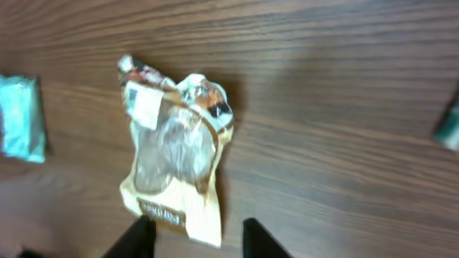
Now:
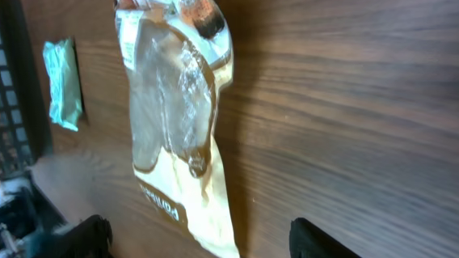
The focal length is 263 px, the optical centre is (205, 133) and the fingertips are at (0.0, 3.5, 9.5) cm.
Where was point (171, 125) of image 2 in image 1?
[185, 165]
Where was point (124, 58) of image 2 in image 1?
[139, 118]
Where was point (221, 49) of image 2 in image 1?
[223, 123]
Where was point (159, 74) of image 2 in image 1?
[179, 135]
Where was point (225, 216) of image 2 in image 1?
[216, 215]
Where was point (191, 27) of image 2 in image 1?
[205, 110]
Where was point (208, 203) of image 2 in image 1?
[206, 209]
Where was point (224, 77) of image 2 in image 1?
[224, 137]
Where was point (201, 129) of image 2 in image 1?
[208, 167]
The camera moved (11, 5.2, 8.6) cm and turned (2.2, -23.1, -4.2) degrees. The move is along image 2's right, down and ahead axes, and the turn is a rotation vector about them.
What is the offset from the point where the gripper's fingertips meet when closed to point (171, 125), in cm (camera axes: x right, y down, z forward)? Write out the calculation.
Match in image 1: (185, 165)
Lens distortion: small
With the camera's turn undone = (185, 165) rotated by (-2.2, 23.1, 4.2) degrees = (291, 180)
Shift in x = 291 - 171 = 120 px
Pixels from centre = 291 - 205 = 86 px
Depth = (focal length * move right - pixels from centre * move ahead) / shift = (263 * 11 - 86 * 8.6) / 120 = (2893 - 739.6) / 120 = 2153.4 / 120 = 17.9 cm
Right of the camera = (x - centre x) * depth / focal length = (171 - 205) * 17.9 / 263 = -2.3 cm
Down from the camera = (y - centre y) * depth / focal length = (125 - 133) * 17.9 / 263 = -0.5 cm
From the fingertips = (right, down, depth) - fingertips = (-2.3, -0.5, 17.9) - (0.0, 3.5, 9.5) = (-2.3, -4.0, 8.4) cm
Between the fingers? no
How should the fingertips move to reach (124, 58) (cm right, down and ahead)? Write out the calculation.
Match in image 1: (139, 118)
Lens distortion: small
With the camera's turn undone = (139, 118) rotated by (-2.2, 23.1, 4.2) degrees = (248, 128)
Shift in x = 248 - 124 = 124 px
Pixels from centre = 248 - 205 = 43 px
Depth = (focal length * move right - pixels from centre * move ahead) / shift = (263 * 11 - 43 * 8.6) / 124 = (2893 - 369.8) / 124 = 2523.2 / 124 = 20.3 cm
Right of the camera = (x - centre x) * depth / focal length = (124 - 205) * 20.3 / 263 = -6.3 cm
Down from the camera = (y - centre y) * depth / focal length = (58 - 133) * 20.3 / 263 = -5.8 cm
From the fingertips = (right, down, depth) - fingertips = (-6.3, -5.8, 20.3) - (0.0, 3.5, 9.5) = (-6.3, -9.3, 10.8) cm
Between the fingers? no
